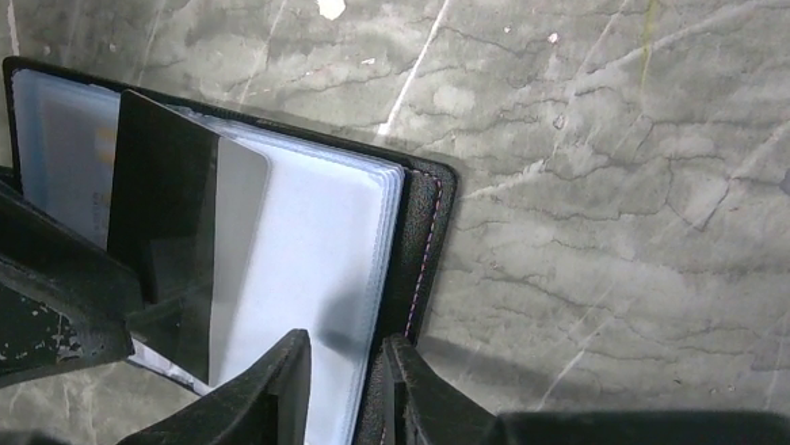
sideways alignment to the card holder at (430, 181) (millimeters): 19 to the right
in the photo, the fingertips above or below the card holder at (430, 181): below
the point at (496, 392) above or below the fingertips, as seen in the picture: below
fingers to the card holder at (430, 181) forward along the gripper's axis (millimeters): 24
